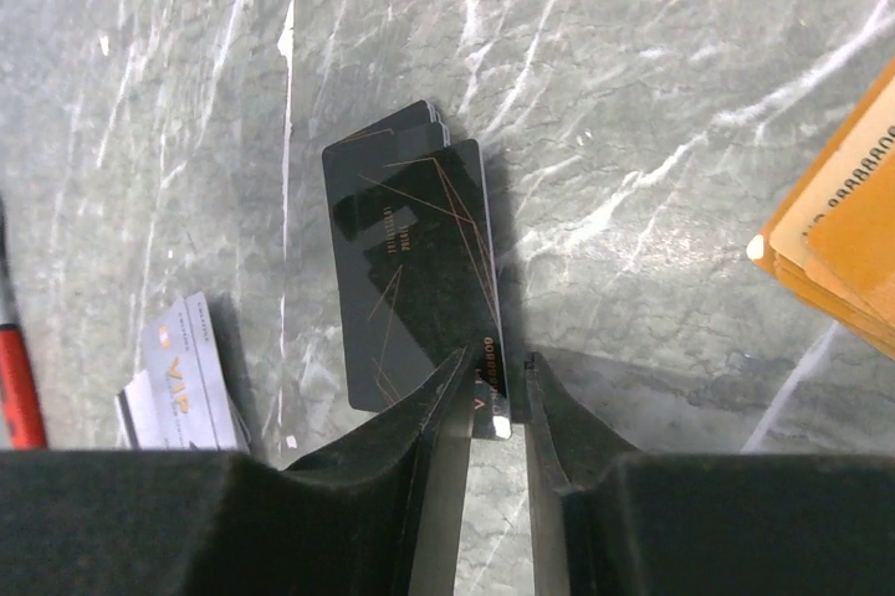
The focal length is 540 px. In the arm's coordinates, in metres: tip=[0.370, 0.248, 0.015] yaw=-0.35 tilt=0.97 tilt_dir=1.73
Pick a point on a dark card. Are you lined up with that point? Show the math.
Dark card: pixel (409, 222)
Spot straight below the gripper: (504, 361)
Offset right in the image ≈ -0.035 m
Offset up in the image ≈ 0.040 m
Image right, in the arm's axes = (cos(yaw), sin(yaw)) = (cos(-0.35), sin(-0.35)) = (0.939, -0.343)
Image up, in the arm's axes = (-sin(yaw), cos(yaw)) = (0.343, 0.939)
Move = offset right × image right + offset up × image up = -0.035 × (0.939, -0.343) + 0.040 × (0.343, 0.939) = (-0.019, 0.050) m
New position = tip + move = (0.370, 0.248) + (-0.019, 0.050) = (0.351, 0.298) m
Distance to move = √((-0.019)² + 0.050²) = 0.053 m
Lined up (within 0.02 m)? 0.053 ≥ 0.02, so no
